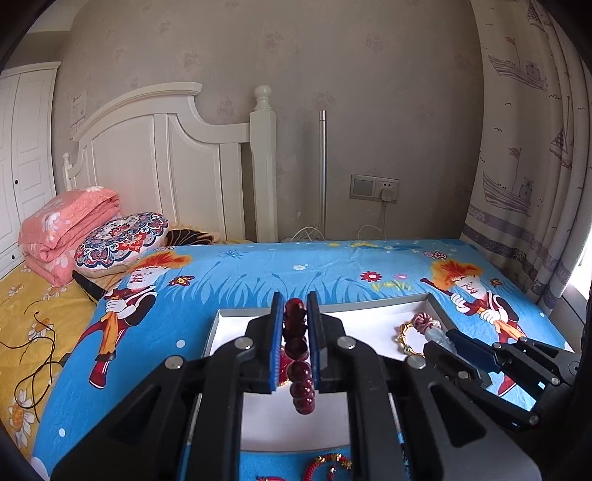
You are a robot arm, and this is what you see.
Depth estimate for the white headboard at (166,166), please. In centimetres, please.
~78.9 cm
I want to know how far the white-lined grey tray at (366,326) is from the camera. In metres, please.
~0.268 m
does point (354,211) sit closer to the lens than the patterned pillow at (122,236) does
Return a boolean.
False
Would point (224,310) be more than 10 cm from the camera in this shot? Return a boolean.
True
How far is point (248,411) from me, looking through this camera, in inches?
~6.7 in
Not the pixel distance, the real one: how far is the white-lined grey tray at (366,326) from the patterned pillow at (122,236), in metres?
~0.683 m
